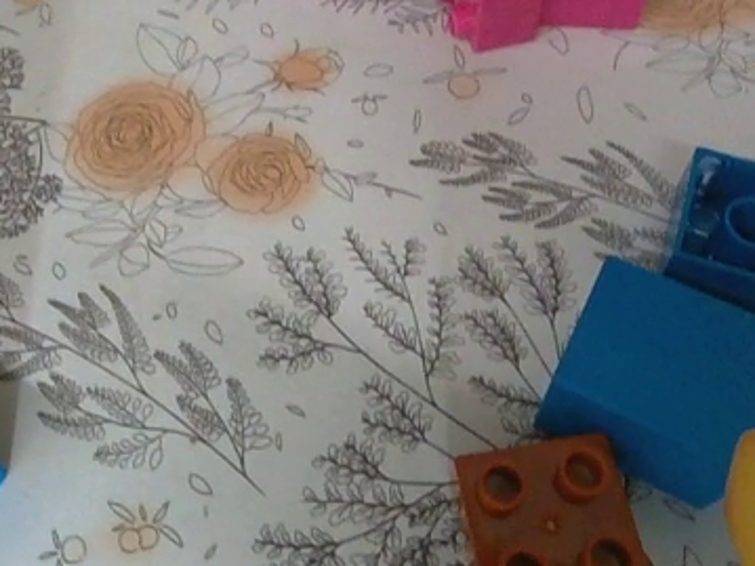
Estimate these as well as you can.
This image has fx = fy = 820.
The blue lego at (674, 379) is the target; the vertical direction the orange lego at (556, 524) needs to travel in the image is up.
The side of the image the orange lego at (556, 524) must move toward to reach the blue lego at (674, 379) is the right.
